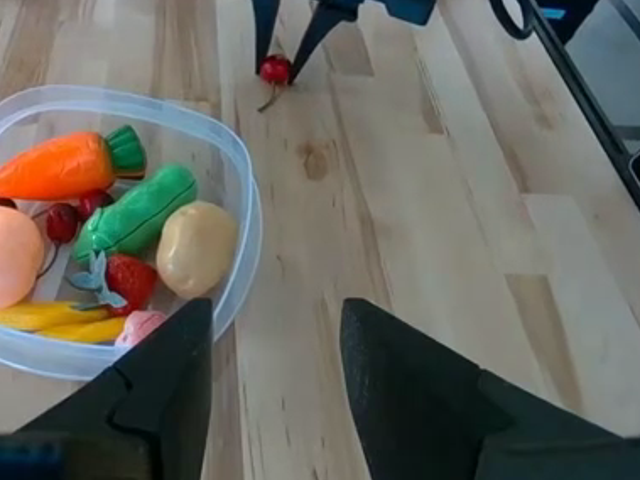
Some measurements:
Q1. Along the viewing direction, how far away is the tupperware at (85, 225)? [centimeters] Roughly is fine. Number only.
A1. 30

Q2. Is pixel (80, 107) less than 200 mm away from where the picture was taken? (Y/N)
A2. N

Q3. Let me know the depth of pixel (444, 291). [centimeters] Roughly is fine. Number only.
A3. 37

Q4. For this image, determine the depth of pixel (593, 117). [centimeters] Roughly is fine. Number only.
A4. 51

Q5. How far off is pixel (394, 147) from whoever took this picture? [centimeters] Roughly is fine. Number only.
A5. 44

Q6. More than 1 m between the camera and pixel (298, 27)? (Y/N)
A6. N

